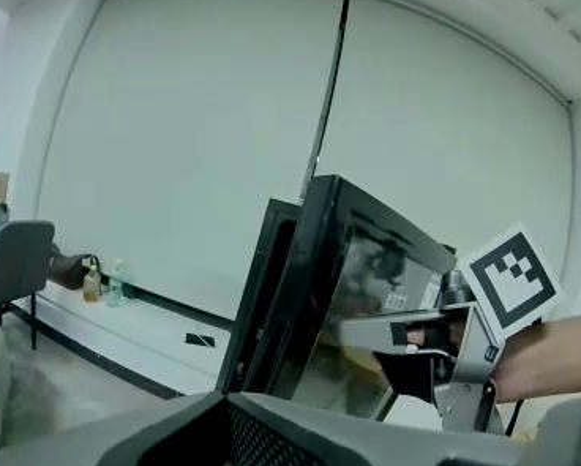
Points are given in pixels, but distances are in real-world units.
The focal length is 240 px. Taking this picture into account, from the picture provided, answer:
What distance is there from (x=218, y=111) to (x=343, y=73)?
2.200ft

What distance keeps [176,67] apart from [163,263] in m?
1.112

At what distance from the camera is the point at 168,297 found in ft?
3.635

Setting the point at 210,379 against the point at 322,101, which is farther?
the point at 322,101

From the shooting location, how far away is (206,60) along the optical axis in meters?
1.148

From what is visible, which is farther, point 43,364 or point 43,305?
point 43,305

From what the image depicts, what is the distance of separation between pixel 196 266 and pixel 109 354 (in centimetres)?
69.1

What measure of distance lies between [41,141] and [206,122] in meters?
1.188

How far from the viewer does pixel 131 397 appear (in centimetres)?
82.3

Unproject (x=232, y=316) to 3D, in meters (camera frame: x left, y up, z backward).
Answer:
(0.280, -0.420, -1.122)

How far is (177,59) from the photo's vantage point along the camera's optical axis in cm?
114.2

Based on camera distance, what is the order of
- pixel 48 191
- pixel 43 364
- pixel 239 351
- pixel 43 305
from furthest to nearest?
1. pixel 48 191
2. pixel 43 305
3. pixel 43 364
4. pixel 239 351

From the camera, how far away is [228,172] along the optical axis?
44.80 inches

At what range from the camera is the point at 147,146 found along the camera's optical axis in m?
1.122

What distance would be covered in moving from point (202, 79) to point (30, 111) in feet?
3.770

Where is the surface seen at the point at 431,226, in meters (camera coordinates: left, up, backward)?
(-0.706, 0.048, -1.186)

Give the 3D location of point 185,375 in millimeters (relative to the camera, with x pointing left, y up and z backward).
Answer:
(469, -666, -910)

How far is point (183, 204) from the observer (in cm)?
112.4

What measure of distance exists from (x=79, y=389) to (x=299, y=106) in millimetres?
1781

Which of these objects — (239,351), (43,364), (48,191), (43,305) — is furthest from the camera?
(48,191)

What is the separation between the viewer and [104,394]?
29.65 inches

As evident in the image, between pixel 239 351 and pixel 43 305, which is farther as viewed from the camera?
pixel 43 305

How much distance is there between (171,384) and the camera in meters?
0.909
